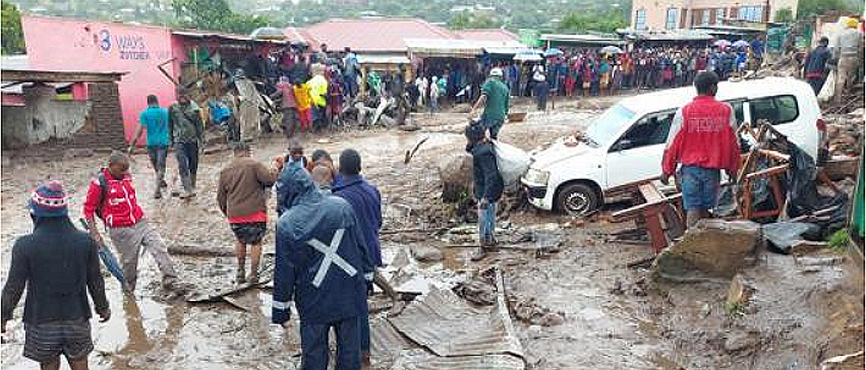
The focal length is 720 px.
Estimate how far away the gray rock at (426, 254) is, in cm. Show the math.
Endpoints: (410, 253), (442, 253)
Actual size ~ 36.8 cm
Size in the image = 442 - 410 = 32 px
Depth = focal length * actual size / size in the image = 720 * 36.8 / 32 = 828.0 cm
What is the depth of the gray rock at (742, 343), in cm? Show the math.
Endpoints: (723, 344), (760, 337)
Actual size ~ 27.3 cm
Size in the image = sqrt((760 - 723)**2 + (344 - 337)**2) = 38 px
Depth = focal length * actual size / size in the image = 720 * 27.3 / 38 = 517.3 cm
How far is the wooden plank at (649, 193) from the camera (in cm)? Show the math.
Endpoints: (644, 184), (657, 201)
Actual size ~ 23.3 cm
Size in the image = sqrt((657 - 644)**2 + (201 - 184)**2) = 21 px
Depth = focal length * actual size / size in the image = 720 * 23.3 / 21 = 798.9 cm
